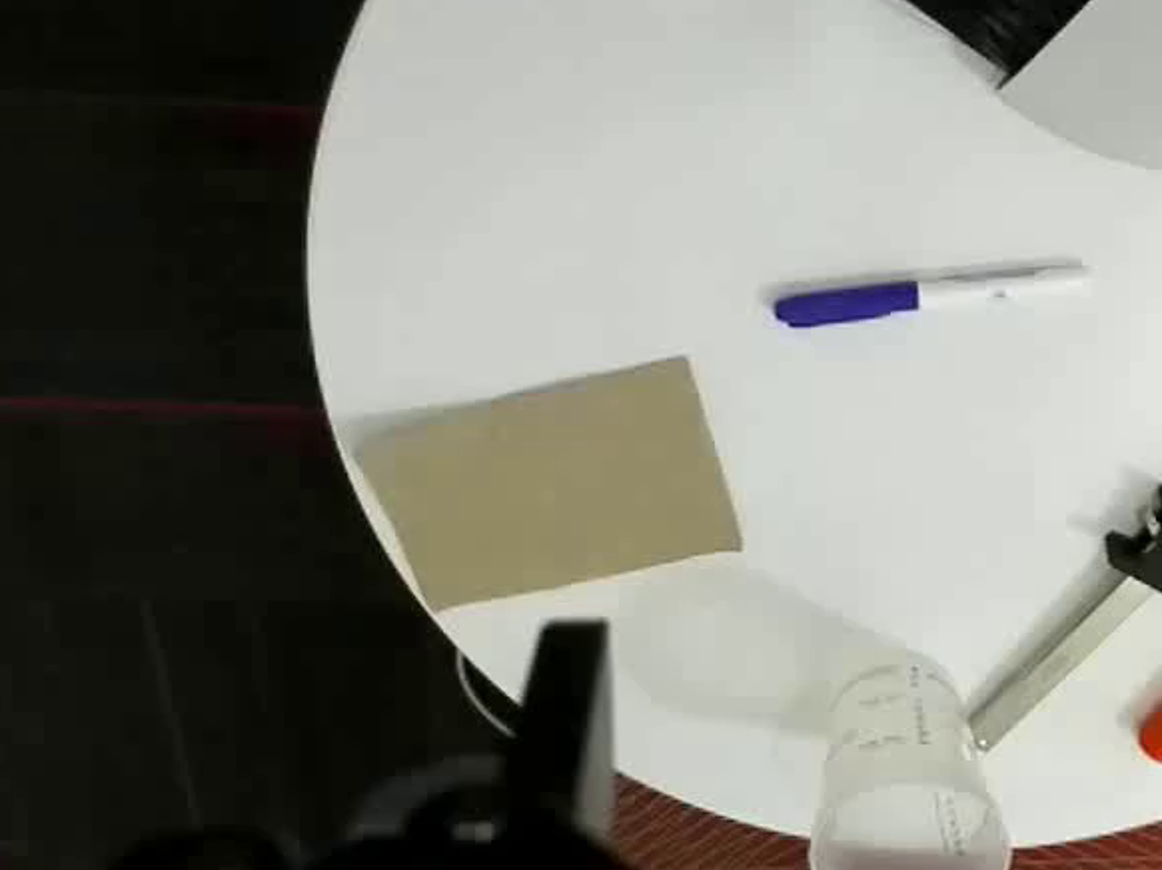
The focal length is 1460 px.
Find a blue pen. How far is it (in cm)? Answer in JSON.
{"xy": [851, 302], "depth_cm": 64.3}
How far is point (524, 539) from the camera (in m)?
0.711
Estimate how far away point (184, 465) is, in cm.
147.5
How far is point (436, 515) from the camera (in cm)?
70.2
